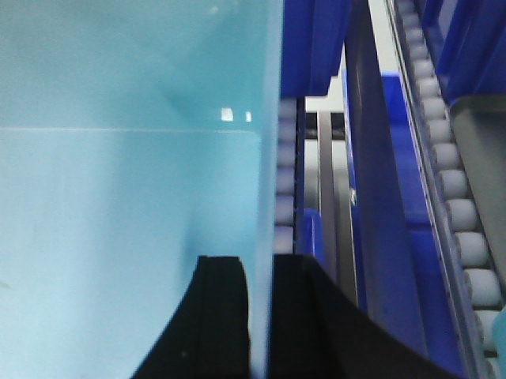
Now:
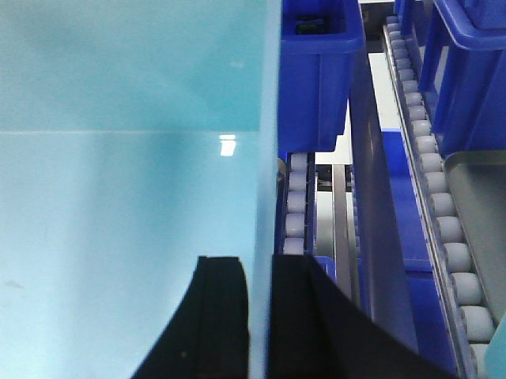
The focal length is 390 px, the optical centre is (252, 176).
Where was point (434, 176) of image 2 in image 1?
[437, 124]
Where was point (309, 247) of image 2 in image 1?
[299, 205]
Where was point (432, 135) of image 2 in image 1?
[434, 77]
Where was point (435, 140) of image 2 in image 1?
[438, 84]
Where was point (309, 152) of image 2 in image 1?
[298, 98]
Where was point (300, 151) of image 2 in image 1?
[289, 97]
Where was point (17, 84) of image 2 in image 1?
out of view
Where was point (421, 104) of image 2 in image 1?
[423, 41]
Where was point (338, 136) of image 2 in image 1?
[332, 78]
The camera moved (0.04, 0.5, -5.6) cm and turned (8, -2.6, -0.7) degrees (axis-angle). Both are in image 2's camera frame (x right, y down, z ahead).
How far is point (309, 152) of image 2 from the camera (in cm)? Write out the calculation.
Same point in image 1: (298, 98)
Lens distortion: small
With the camera's turn undone = (298, 98) rotated by (-8, 2.6, 0.7) degrees = (316, 154)
Shift in x = 316 − 309 = 7 px, too small to triangulate
Depth ≈ 52.6 cm
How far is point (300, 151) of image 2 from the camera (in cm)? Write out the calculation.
Same point in image 1: (289, 97)
Lens distortion: small
With the camera's turn undone = (289, 97) rotated by (-8, 2.6, 0.7) degrees = (307, 153)
Shift in x = 307 − 300 = 7 px, too small to triangulate
Depth ≈ 52.1 cm
